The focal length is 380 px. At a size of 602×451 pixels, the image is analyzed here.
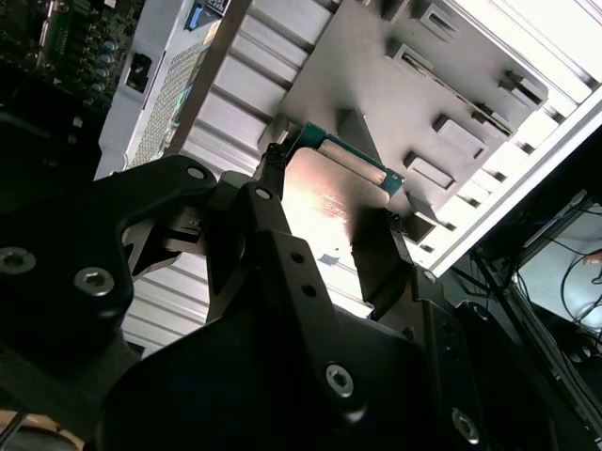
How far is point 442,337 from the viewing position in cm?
8.7

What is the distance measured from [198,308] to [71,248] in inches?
19.51

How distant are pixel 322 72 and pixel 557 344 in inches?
49.66

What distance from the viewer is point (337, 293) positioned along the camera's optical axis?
0.52m

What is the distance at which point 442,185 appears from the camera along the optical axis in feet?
1.33

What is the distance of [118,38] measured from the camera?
1.058 feet

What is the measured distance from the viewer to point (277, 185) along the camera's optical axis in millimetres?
124

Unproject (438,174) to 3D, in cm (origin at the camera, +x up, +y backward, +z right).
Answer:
(5.3, -39.9, 14.9)

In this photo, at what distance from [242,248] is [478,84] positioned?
0.35 metres

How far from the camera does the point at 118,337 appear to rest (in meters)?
0.07

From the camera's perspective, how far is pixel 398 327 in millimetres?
104

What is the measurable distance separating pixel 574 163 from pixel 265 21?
1236 mm

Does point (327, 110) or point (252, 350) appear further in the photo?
point (327, 110)

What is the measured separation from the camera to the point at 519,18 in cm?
32.8

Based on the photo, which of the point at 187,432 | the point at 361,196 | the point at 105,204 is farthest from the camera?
the point at 361,196

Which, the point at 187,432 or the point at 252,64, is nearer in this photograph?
the point at 187,432

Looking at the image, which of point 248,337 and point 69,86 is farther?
point 69,86

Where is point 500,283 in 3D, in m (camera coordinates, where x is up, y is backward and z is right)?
(-0.192, -1.194, 0.649)

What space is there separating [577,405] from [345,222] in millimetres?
1297

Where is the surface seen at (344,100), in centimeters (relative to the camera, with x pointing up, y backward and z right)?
(12.1, -36.5, 4.4)

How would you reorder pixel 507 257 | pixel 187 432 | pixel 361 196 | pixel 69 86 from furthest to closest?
pixel 507 257 → pixel 69 86 → pixel 361 196 → pixel 187 432

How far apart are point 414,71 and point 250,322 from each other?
1.114 ft

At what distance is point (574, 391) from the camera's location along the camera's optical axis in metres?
1.07
